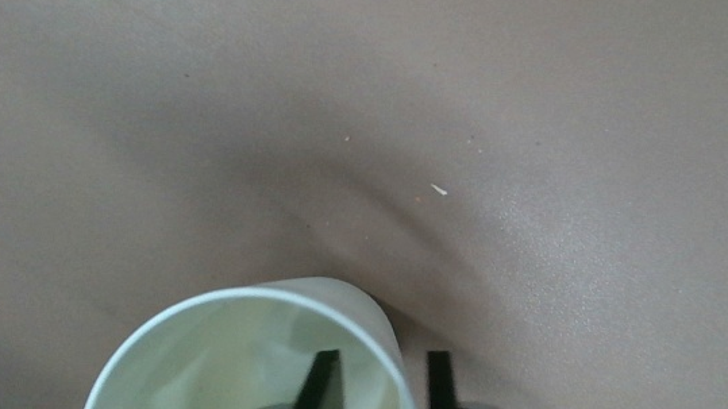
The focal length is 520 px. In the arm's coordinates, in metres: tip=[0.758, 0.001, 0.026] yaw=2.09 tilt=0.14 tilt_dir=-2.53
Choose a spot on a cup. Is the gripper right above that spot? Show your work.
Cup: at (227, 354)
Where the gripper would land: (387, 358)
Offset right in the picture ~ -0.053 m
Offset up in the picture ~ 0.005 m
Picture right, in the arm's axes = (cos(yaw), sin(yaw)) = (cos(2.09), sin(2.09)) = (-0.496, 0.868)
Picture up, in the arm's axes = (-sin(yaw), cos(yaw)) = (-0.868, -0.496)
Move = offset right * picture right + offset up * picture up = -0.053 * (-0.496, 0.868) + 0.005 * (-0.868, -0.496) = (0.022, -0.048) m
New position = tip + move = (0.758, 0.001) + (0.022, -0.048) = (0.780, -0.047) m
Distance to move = sqrt(0.022**2 + (-0.048)**2) = 0.053 m
Lined up (within 0.02 m)? 0.053 >= 0.02, so no
